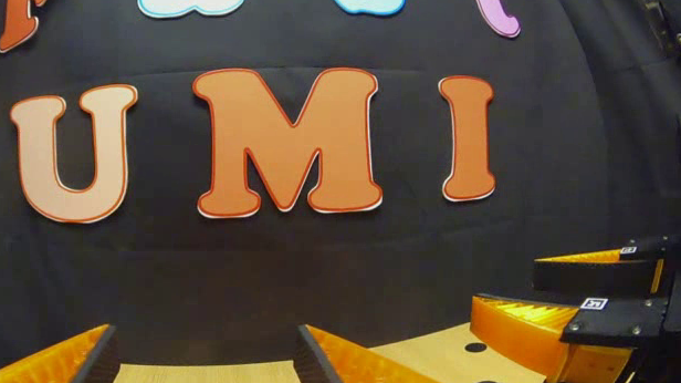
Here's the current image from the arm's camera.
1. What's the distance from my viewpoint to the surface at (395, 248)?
78.0 centimeters.
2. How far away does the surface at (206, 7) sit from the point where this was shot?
61.6 centimeters.
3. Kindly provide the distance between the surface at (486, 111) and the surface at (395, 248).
43.0 centimeters.
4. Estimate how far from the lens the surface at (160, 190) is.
60.4 centimeters.
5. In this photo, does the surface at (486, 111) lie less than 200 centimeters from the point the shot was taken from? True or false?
True.
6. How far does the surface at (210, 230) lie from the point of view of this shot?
64.1 centimeters.
